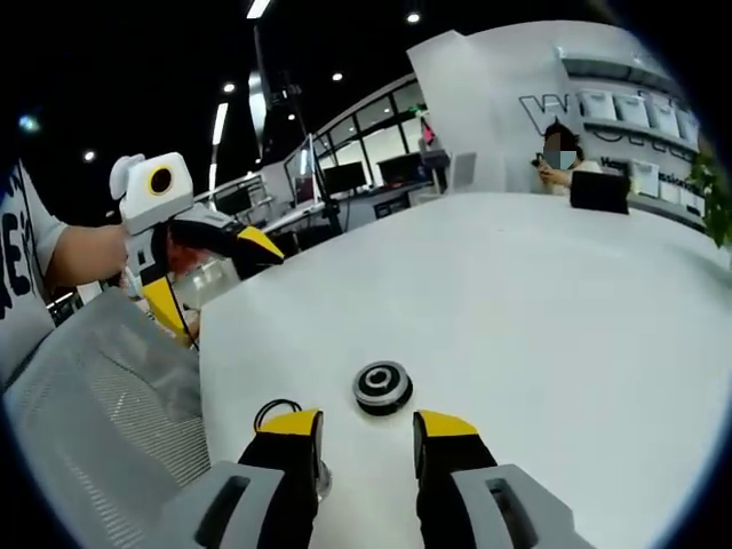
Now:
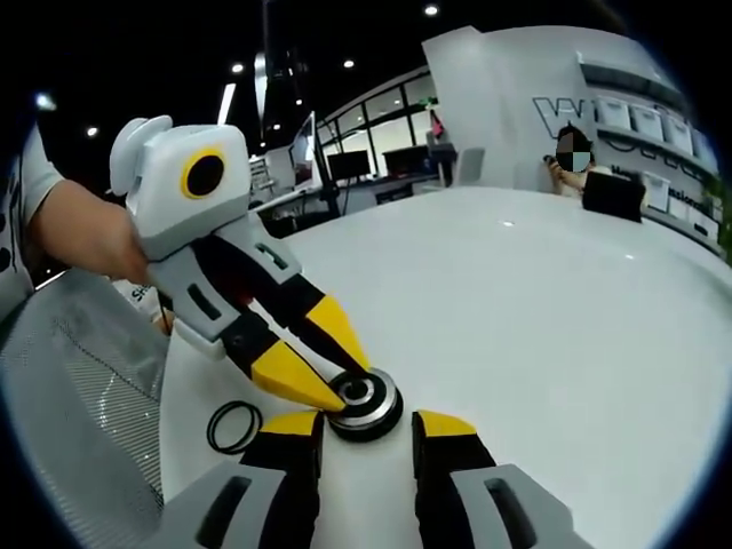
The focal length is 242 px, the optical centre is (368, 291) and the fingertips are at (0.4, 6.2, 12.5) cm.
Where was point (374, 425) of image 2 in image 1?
[390, 403]
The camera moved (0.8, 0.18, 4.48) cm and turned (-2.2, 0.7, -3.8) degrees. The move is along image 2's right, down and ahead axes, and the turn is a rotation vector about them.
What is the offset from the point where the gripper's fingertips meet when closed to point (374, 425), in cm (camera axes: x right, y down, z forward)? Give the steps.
In image 1: (390, 403)
Lens distortion: too large to triangulate
Depth by eye ~ 10.9 cm
Right of the camera ~ 0.3 cm
Down from the camera ~ 6.8 cm
From the fingertips = (right, down, depth) - fingertips = (0.3, 6.8, 10.9) - (0.4, 6.2, 12.5) = (-0.1, 0.6, -1.6) cm
Between the fingers? yes
